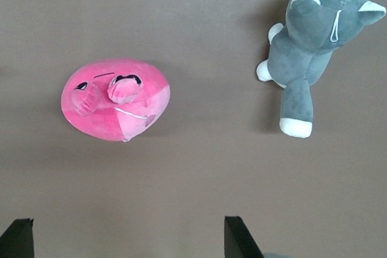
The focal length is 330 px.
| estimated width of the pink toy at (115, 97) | 0.184 m. |
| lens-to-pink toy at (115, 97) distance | 0.463 m. |
